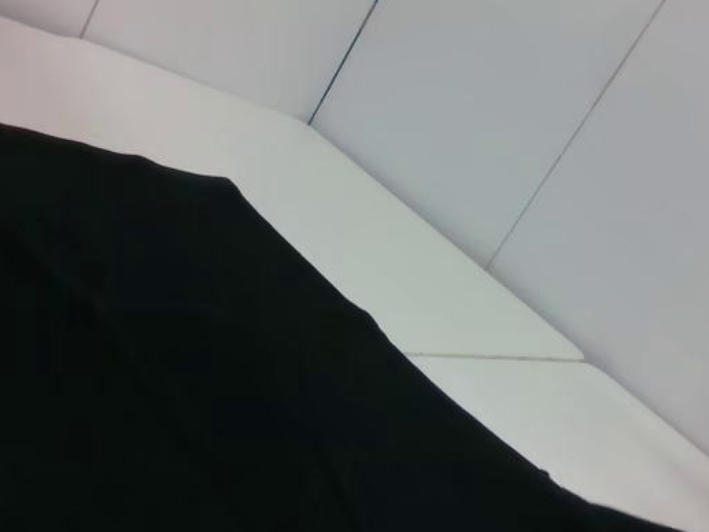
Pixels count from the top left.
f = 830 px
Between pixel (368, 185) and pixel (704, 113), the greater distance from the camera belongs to pixel (368, 185).
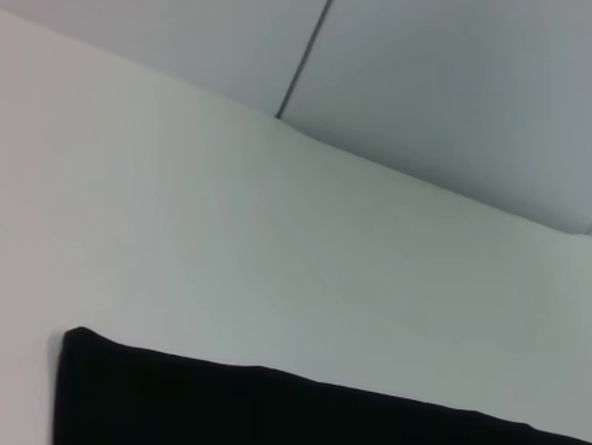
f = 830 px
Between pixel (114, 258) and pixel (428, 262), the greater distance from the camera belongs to pixel (428, 262).
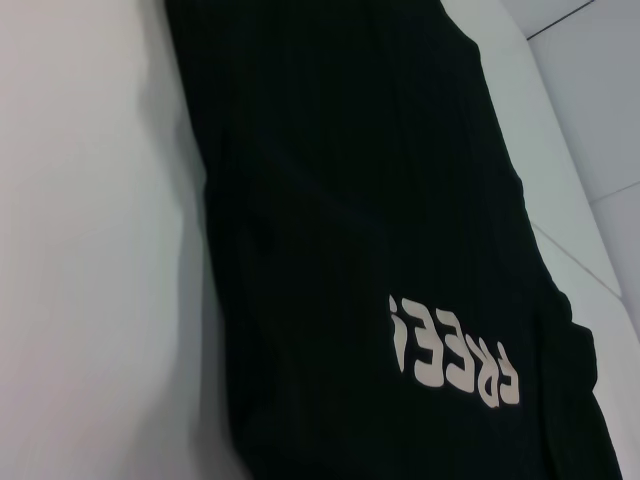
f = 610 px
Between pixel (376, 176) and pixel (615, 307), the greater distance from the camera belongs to pixel (615, 307).
